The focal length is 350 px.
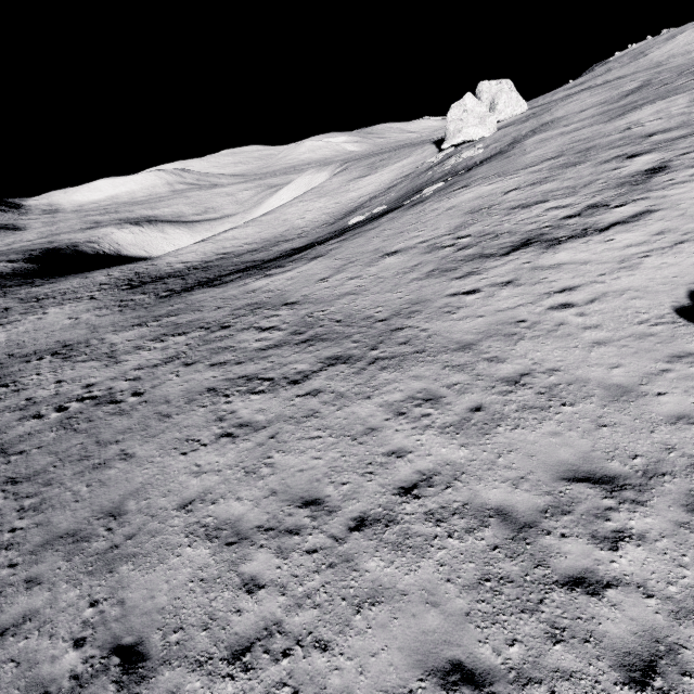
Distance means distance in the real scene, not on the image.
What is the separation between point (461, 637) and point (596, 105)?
4905 centimetres

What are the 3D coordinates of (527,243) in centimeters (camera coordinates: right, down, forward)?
(793, -455, 1523)

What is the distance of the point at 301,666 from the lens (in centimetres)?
550

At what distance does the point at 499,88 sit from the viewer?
53.4 meters

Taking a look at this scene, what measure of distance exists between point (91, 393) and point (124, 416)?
451 cm

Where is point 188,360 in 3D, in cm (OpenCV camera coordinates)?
(-782, 67, 1708)

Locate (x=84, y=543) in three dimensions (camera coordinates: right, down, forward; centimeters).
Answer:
(-671, 502, 885)

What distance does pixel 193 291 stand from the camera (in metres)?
32.2

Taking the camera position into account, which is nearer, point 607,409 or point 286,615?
point 286,615

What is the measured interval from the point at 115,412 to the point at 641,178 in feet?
84.5

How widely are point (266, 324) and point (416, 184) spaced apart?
3171 centimetres

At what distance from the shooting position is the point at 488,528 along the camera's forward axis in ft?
21.1

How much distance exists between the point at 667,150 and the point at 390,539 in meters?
23.6

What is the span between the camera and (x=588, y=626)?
4.94 meters

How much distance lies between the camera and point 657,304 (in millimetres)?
9703

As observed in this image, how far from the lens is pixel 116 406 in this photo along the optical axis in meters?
15.0

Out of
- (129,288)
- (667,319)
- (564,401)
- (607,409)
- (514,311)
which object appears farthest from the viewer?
(129,288)

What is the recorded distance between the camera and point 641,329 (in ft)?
30.1

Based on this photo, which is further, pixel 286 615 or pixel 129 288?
pixel 129 288

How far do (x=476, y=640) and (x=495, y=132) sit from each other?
55844mm

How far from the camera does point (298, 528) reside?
756 centimetres

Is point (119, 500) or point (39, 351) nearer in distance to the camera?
point (119, 500)

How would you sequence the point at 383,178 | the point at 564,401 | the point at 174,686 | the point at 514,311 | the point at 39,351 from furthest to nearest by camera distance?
the point at 383,178, the point at 39,351, the point at 514,311, the point at 564,401, the point at 174,686
